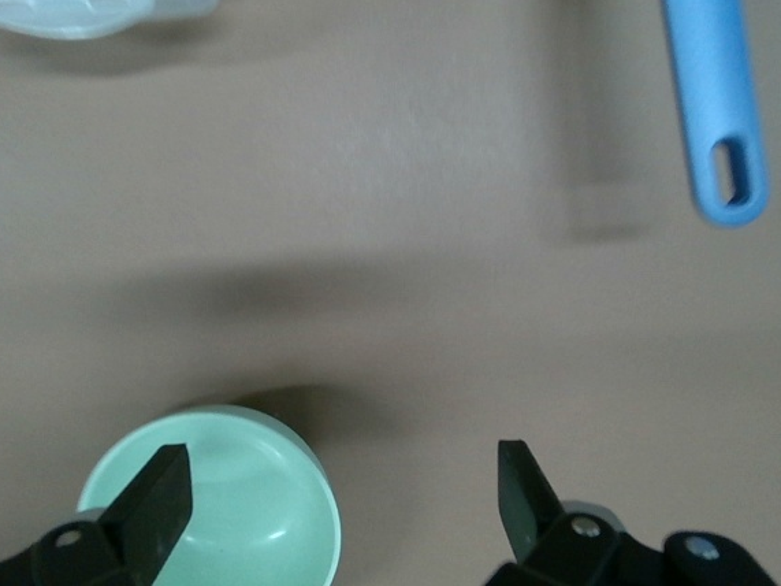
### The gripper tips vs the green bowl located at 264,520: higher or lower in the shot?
higher

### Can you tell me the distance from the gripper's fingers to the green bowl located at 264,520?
18.0 centimeters

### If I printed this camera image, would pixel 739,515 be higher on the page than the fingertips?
no

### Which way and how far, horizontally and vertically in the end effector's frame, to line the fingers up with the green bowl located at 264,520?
5.5 centimeters to the left / 10.9 centimeters down

